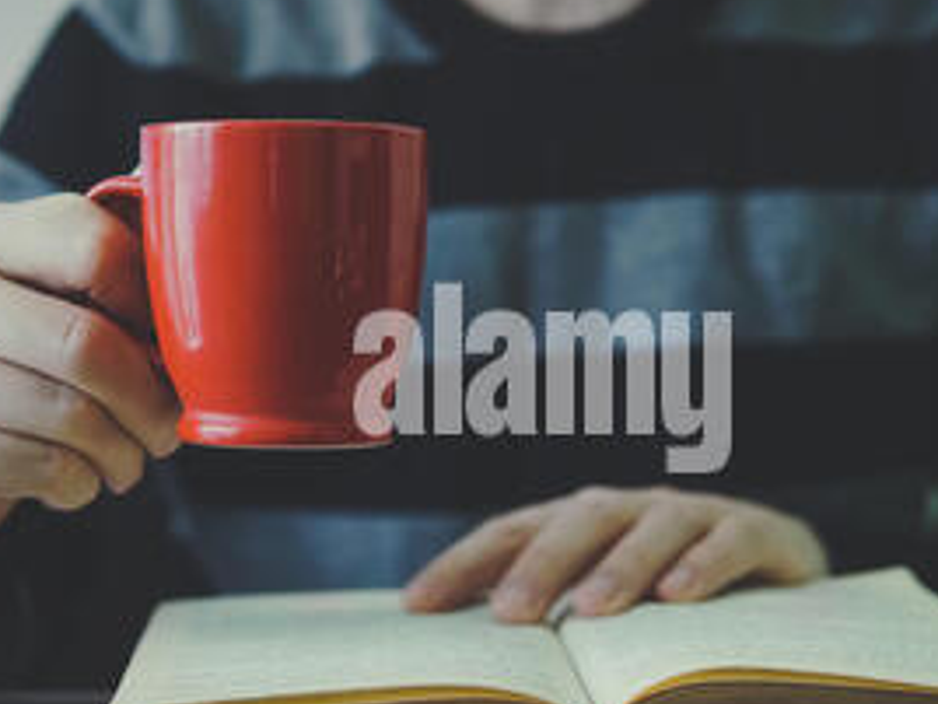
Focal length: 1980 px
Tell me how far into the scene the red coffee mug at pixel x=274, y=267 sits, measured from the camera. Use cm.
56.7 cm
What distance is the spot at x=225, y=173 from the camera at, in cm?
56.0 cm
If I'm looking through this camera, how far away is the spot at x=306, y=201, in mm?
563 mm
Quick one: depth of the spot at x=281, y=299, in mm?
570 mm
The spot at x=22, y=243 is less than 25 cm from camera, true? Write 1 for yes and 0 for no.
0
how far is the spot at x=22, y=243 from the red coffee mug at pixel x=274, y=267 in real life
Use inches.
3.5 in
